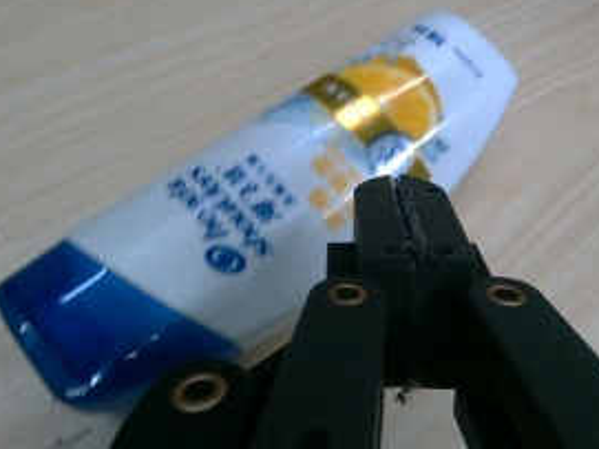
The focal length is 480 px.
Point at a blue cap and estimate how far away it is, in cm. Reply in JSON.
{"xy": [91, 326], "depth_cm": 11.4}
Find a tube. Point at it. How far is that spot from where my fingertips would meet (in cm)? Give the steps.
Where the fingertips would meet: at (394, 215), depth ≈ 11.4 cm
Tube: at (328, 140), depth ≈ 14.3 cm
Forward = object depth − fingertip depth = 14.3 − 11.4 = 2.9 cm
Right of the fingertips ≈ -1.7 cm
Down from the fingertips ≈ -2.0 cm
Total distance = √(forward² + right² + down²) = √(2.9² + (-1.7)² + (-2.0)²) = 3.9 cm
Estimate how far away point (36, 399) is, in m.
0.132
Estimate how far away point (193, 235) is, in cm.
12.6
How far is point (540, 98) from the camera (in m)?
0.210
